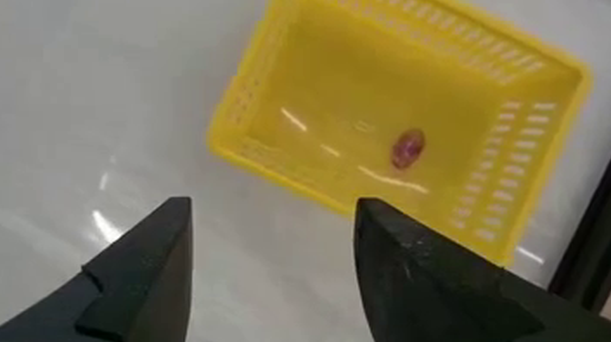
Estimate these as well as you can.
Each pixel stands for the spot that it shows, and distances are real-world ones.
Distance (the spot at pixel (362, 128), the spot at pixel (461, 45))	6.7 cm.
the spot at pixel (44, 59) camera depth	29.5 cm.
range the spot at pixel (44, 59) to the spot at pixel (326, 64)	15.7 cm.
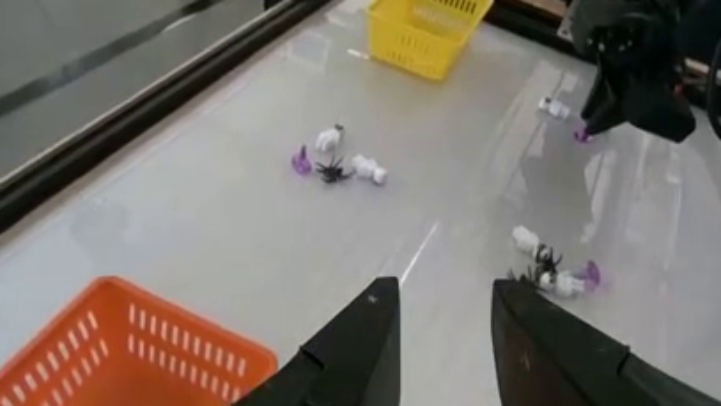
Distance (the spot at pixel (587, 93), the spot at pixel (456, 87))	17.6 cm.
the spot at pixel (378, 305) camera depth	9.1 cm.
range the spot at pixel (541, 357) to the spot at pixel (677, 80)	51.2 cm.
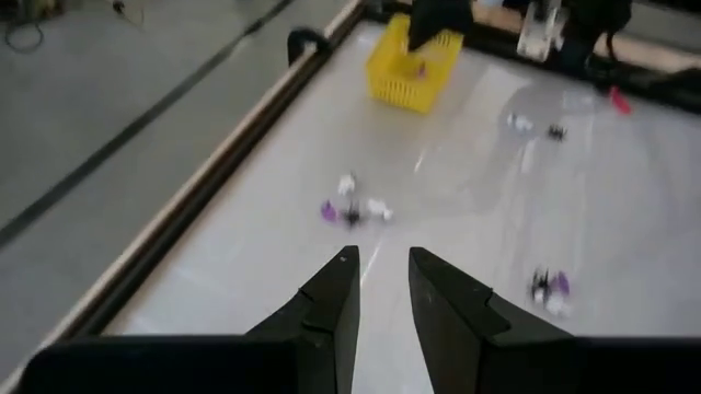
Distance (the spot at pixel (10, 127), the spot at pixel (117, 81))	50.5 cm.
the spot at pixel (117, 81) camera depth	185.7 cm.
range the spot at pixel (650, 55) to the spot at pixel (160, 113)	186.7 cm.
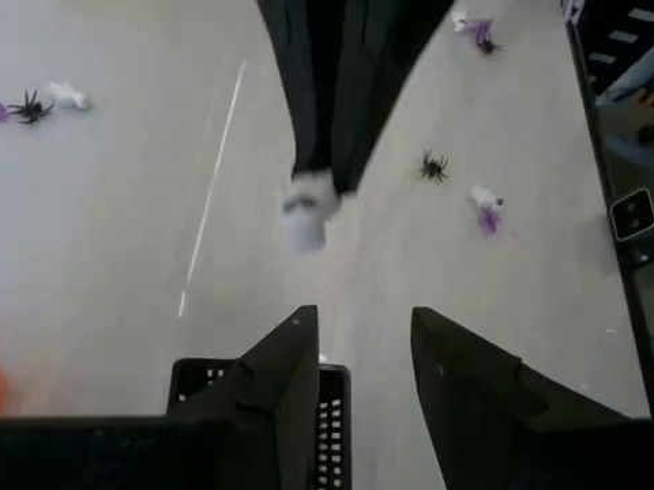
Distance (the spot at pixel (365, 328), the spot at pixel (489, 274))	13.2 cm.
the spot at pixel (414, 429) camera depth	33.4 cm.
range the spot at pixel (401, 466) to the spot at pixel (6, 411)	27.4 cm.
